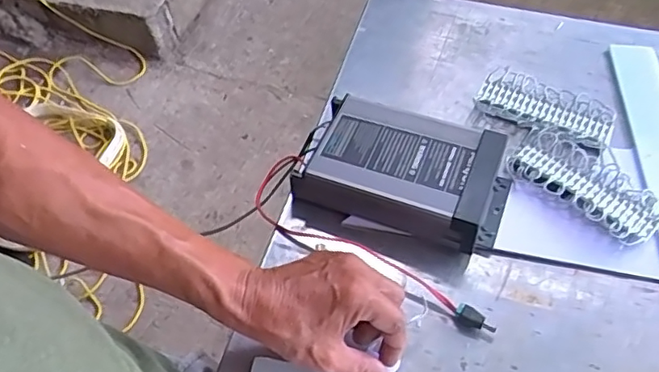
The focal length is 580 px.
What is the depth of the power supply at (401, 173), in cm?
54.8
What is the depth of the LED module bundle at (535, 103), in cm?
62.0
